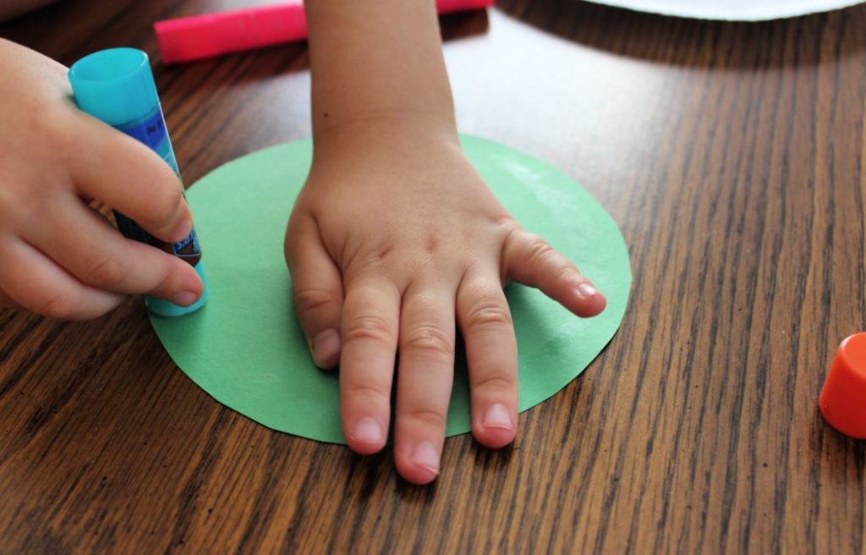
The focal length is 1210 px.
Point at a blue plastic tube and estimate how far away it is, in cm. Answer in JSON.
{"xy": [142, 121], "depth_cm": 34.5}
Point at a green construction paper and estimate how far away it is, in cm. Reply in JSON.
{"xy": [271, 333], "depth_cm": 38.8}
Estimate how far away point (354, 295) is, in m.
0.38
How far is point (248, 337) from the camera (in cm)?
38.7
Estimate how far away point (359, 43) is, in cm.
43.7
